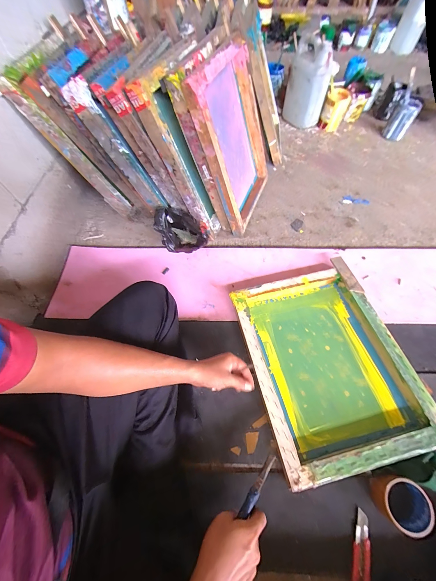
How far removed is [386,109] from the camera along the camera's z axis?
1.12 meters

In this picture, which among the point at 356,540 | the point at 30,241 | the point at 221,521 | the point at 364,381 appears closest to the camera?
the point at 221,521

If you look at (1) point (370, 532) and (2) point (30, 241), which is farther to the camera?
(2) point (30, 241)

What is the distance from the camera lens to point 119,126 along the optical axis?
1.855 feet

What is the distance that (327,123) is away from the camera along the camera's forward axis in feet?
3.57

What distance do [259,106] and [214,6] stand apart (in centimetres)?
30.6

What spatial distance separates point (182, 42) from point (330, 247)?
0.72 metres

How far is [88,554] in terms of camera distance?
38.5 cm

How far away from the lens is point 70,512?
31.4cm

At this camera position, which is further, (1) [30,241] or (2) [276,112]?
(2) [276,112]

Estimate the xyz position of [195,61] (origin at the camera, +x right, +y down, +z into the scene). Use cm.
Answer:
(-5.1, -52.7, 52.3)

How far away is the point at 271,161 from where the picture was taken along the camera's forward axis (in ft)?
3.33

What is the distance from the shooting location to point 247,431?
1.741 ft

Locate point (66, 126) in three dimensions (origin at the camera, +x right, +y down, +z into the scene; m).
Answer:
(-0.393, -0.424, 0.589)

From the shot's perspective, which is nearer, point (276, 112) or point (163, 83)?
point (163, 83)

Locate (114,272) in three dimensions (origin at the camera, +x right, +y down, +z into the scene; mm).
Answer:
(-340, -59, 748)

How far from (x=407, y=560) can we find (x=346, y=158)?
127.1 centimetres

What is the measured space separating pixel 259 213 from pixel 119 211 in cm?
51.7

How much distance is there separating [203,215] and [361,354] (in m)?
0.60

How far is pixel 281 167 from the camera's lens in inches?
39.66

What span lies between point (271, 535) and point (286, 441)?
0.17 meters

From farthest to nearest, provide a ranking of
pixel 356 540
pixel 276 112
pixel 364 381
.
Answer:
pixel 276 112 → pixel 364 381 → pixel 356 540

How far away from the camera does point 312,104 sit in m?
1.04
